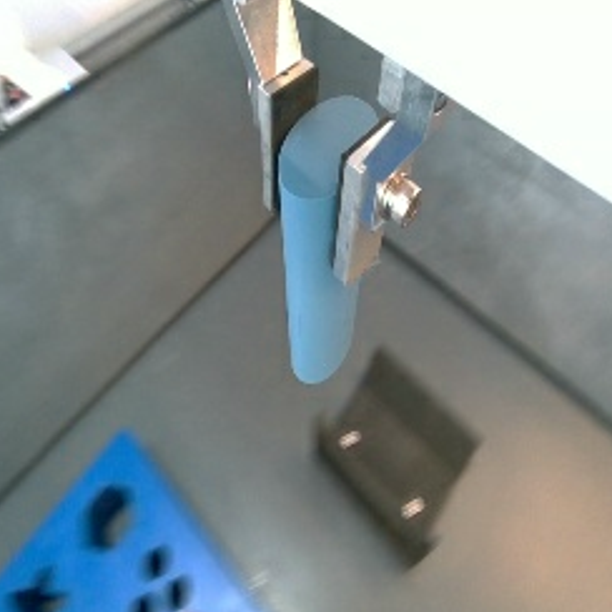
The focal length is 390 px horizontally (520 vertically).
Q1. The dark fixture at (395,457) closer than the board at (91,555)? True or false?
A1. false

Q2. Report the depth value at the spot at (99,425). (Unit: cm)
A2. approximately 41.9 centimetres

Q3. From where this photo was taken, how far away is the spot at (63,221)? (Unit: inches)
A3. approximately 15.8 inches

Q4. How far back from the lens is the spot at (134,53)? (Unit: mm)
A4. approximately 433 millimetres

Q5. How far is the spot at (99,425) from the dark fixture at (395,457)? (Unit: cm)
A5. approximately 31.6 centimetres

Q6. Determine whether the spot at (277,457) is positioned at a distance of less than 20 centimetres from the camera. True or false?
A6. false

